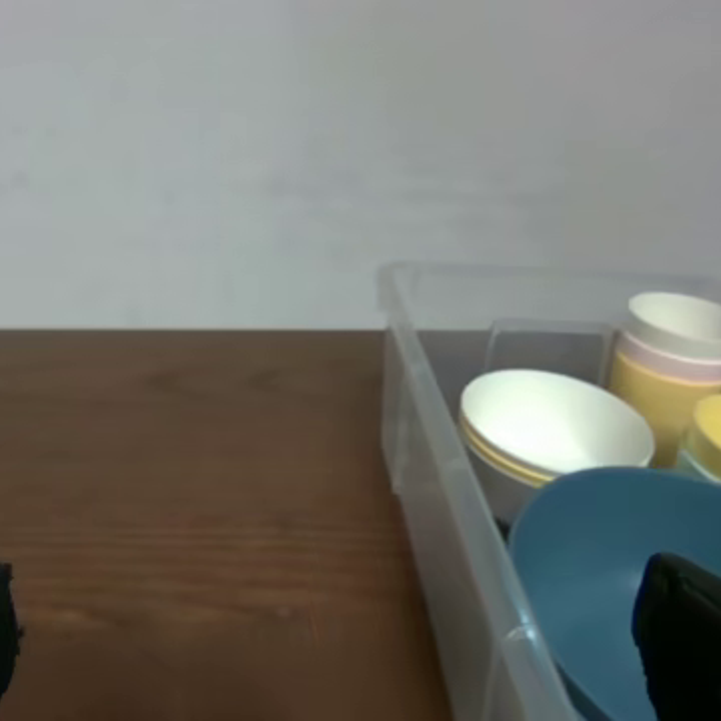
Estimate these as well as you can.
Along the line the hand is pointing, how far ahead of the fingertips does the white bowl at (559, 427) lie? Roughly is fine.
Around 297 mm.
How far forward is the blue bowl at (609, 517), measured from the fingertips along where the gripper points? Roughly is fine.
Around 185 mm.
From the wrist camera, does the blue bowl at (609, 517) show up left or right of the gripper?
Right.
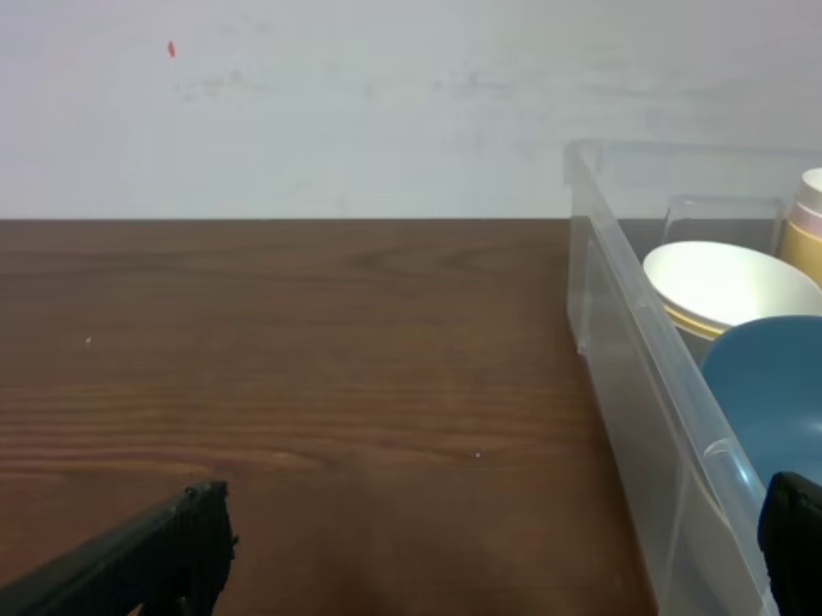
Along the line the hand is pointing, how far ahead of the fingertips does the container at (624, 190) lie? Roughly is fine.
Around 353 mm.
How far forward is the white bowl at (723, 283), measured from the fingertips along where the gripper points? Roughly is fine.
Around 297 mm.
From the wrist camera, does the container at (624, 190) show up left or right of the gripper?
Right.
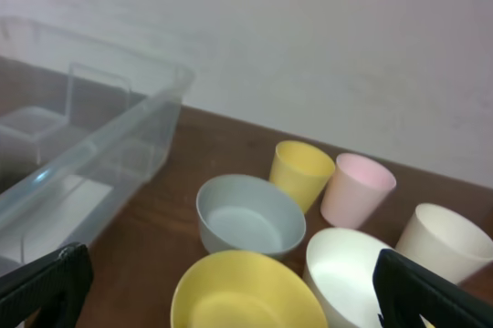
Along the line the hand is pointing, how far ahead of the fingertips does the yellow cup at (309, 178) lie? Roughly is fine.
Around 227 mm.
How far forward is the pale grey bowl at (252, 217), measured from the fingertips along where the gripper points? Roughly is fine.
Around 235 mm.
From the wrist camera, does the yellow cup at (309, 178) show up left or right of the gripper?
Right.
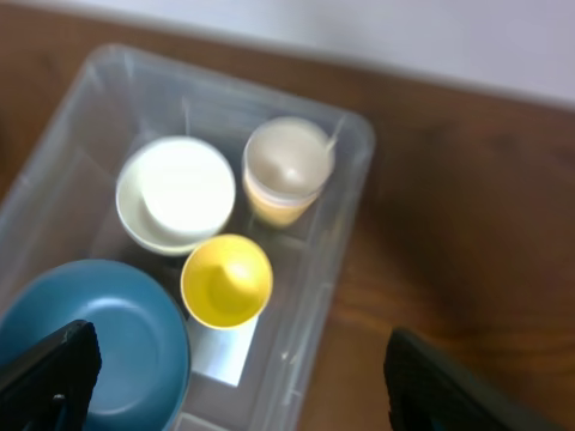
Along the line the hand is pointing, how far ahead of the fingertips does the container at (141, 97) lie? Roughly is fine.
Around 352 mm.
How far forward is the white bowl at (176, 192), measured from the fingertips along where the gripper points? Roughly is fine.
Around 310 mm.
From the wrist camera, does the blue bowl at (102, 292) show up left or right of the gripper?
Left.
